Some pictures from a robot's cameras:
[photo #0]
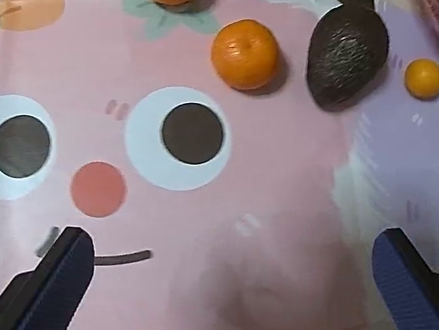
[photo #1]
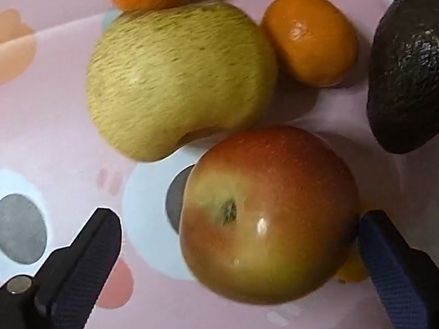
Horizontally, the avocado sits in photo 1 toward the right.
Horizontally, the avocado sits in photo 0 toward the right.
